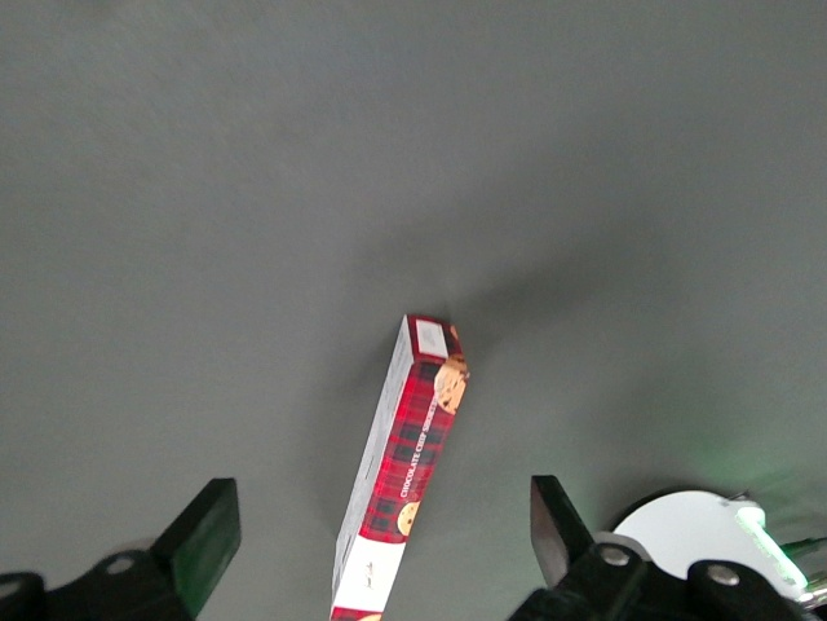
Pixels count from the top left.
(1) Distance from the jaw tips to the box near <398, 462> along the approach axis? Round it.
Solution: 17 centimeters
